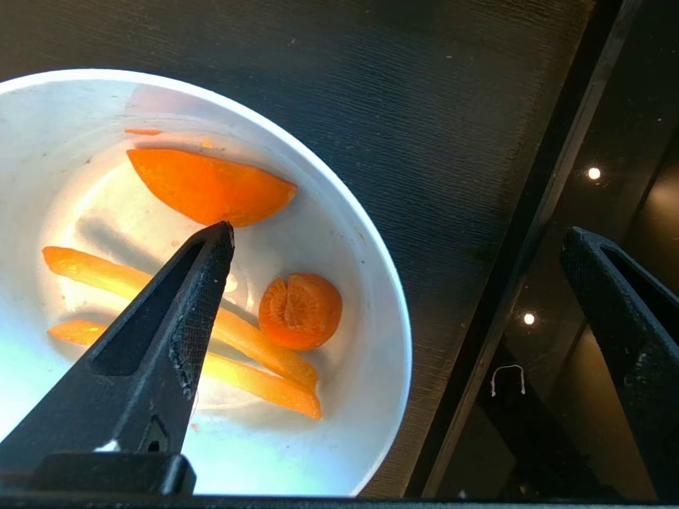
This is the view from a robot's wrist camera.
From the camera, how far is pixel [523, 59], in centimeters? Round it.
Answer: 12 centimeters
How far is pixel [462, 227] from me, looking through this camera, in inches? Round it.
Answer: 5 inches
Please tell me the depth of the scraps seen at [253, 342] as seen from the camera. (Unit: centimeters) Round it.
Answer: 14 centimeters
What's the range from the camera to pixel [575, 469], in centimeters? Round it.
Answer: 16 centimeters
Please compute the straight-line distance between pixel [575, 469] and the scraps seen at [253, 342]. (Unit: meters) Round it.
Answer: 0.12 meters
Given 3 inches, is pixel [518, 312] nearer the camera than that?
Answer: No
